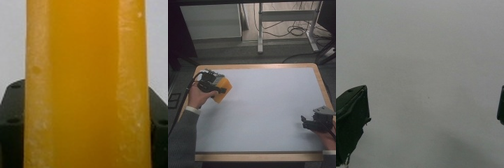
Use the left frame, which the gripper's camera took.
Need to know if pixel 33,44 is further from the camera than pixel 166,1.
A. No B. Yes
A. No
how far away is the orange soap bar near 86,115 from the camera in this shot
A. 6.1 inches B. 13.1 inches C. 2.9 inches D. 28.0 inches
C. 2.9 inches
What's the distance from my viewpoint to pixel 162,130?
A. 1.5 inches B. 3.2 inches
B. 3.2 inches
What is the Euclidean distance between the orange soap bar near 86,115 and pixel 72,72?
0.5 inches.
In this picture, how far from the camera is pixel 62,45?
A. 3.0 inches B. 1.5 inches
A. 3.0 inches
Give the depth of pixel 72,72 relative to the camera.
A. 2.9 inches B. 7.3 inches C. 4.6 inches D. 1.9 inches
A. 2.9 inches
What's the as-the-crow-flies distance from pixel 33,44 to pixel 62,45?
0.3 inches.
